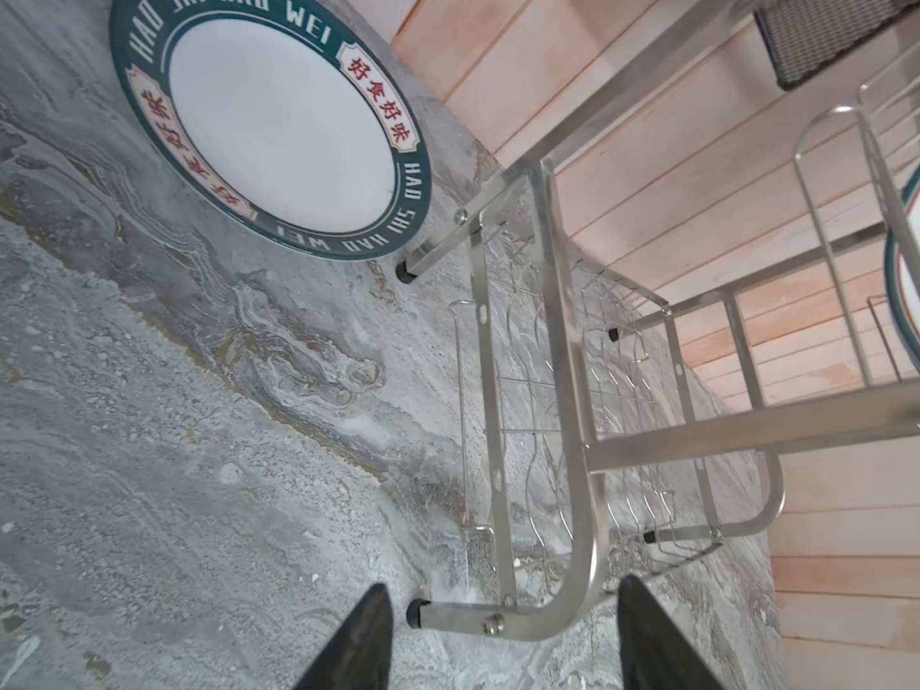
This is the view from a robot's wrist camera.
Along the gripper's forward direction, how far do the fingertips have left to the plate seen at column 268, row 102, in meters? 0.275 m
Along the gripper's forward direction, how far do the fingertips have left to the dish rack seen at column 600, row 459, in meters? 0.083 m
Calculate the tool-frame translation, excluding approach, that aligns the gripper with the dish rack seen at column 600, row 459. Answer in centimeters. 4.0 cm right / 3.2 cm down
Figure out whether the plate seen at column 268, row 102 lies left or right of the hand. left
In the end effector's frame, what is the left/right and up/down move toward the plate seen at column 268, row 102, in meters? 0.164 m left / 0.100 m up
